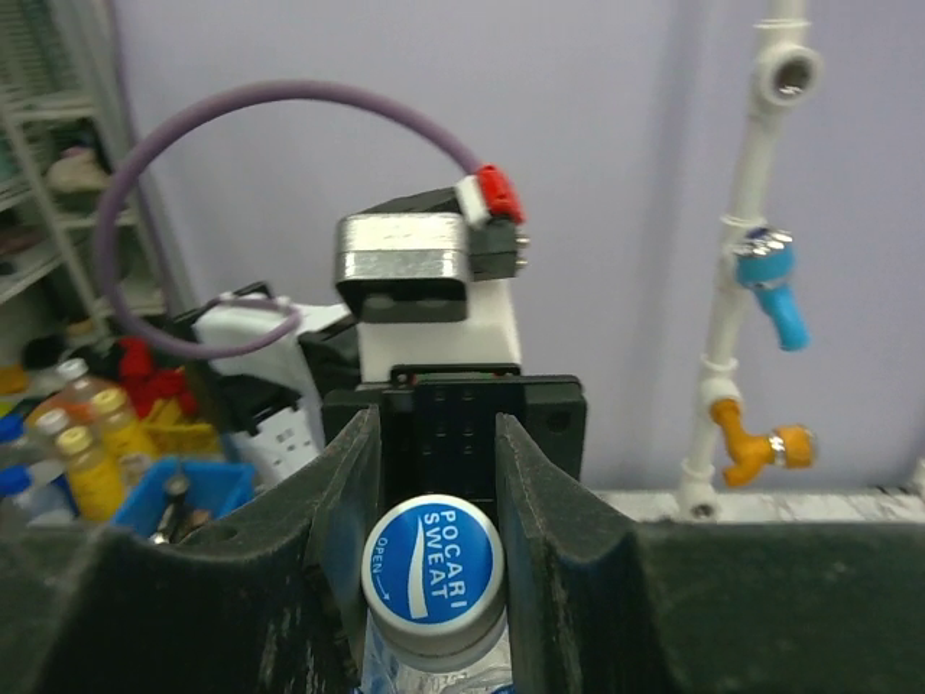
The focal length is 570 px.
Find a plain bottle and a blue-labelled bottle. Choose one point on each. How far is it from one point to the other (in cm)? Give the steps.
Plain bottle: pixel (94, 476), depth ≈ 71.7 cm
Blue-labelled bottle: pixel (431, 555), depth ≈ 11.3 cm
Difference in the image plane ≈ 48.4 cm
Depth difference = 71.7 − 11.3 = 60.4 cm
Distance = √(difference in the image plane² + depth difference²) = √(48.4² + 60.4²) = 77.4 cm
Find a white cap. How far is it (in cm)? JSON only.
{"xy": [72, 369], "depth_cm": 86.4}
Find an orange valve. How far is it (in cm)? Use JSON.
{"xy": [788, 447], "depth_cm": 48.6}
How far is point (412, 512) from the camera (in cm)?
11.9
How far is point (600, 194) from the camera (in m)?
0.655
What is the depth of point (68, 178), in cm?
199.2
